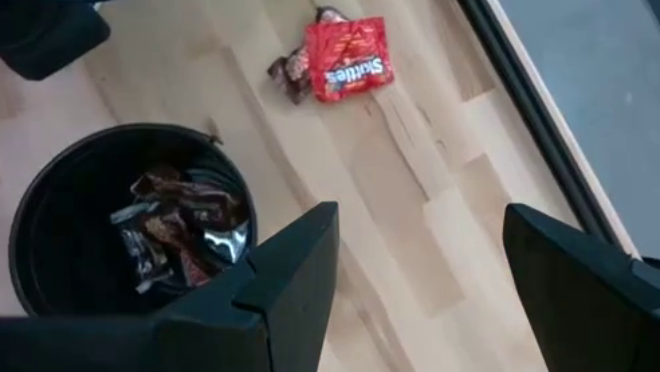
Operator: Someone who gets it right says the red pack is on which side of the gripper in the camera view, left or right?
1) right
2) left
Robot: 2)
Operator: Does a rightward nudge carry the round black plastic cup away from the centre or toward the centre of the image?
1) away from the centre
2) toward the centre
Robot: 2)
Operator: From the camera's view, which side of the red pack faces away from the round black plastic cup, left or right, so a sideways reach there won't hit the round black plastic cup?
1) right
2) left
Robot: 1)
